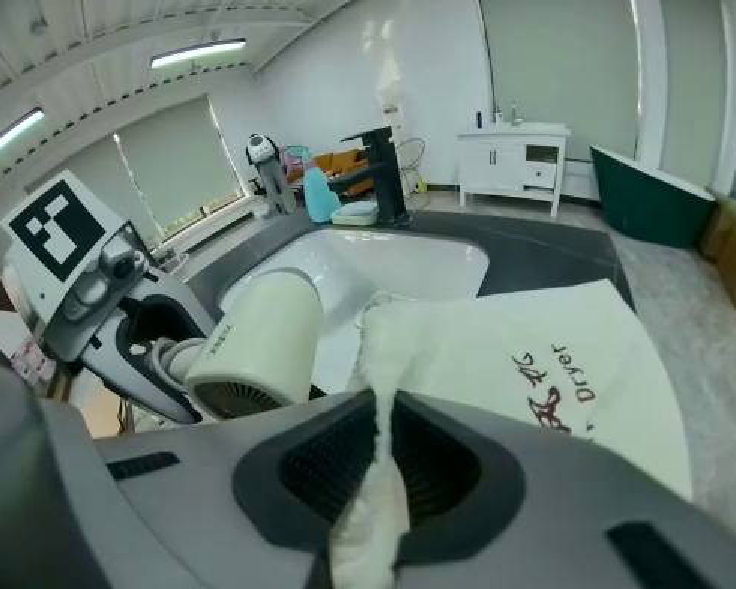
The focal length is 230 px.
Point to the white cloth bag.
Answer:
(539, 355)

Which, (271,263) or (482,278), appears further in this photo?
(271,263)

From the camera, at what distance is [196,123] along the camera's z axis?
2.887m

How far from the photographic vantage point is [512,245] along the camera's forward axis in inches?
11.44

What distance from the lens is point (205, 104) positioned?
2829 mm

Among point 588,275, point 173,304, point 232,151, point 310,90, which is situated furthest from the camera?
point 232,151

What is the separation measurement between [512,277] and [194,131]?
5.069m

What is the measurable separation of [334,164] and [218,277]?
11.041 ft

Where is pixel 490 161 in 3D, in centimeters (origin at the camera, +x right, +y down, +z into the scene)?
(110.3, -121.1, 170.4)

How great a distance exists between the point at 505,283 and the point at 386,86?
3155 millimetres

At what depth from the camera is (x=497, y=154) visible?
1620mm

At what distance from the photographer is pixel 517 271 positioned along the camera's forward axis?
0.821 ft

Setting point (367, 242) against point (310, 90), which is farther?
point (310, 90)

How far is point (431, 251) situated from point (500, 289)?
15.5 cm

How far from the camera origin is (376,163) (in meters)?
0.366

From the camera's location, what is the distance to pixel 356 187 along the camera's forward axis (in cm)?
285.2

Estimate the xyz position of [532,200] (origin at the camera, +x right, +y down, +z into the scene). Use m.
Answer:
(1.722, -0.983, 1.928)

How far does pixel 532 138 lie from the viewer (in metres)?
1.354
